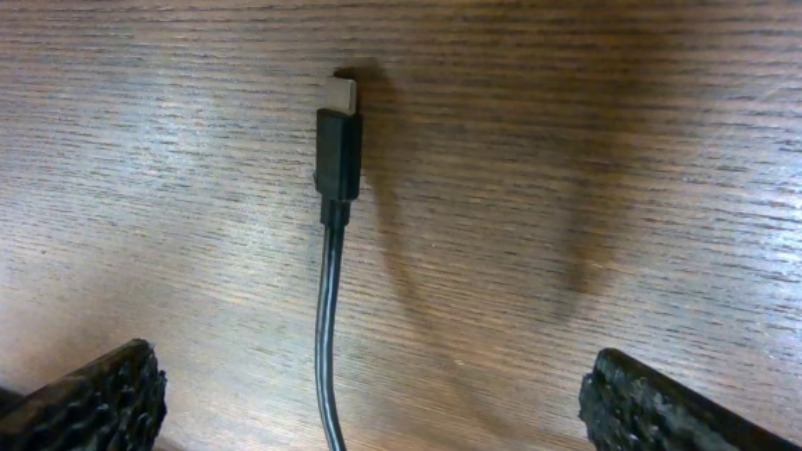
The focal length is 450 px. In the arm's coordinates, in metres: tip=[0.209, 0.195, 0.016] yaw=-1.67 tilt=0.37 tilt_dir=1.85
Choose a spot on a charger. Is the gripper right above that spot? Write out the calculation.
Charger: at (327, 316)
Spot straight below the gripper: (415, 283)
Offset right in the picture ~ -0.018 m
Offset up in the picture ~ -0.004 m
Picture right, in the arm's axes = (cos(yaw), sin(yaw)) = (cos(-1.67), sin(-1.67)) = (-0.099, -0.995)
Picture up, in the arm's axes = (-sin(yaw), cos(yaw)) = (0.995, -0.099)
Move = offset right * picture right + offset up * picture up = -0.018 * (-0.099, -0.995) + (-0.004) * (0.995, -0.099) = (-0.002, 0.018) m
Target = tip + move = (0.209, 0.195) + (-0.002, 0.018) = (0.207, 0.213) m
Distance to move = sqrt((-0.002)**2 + 0.018**2) = 0.018 m
Lined up (within 0.02 m)? 0.018 < 0.02, so yes
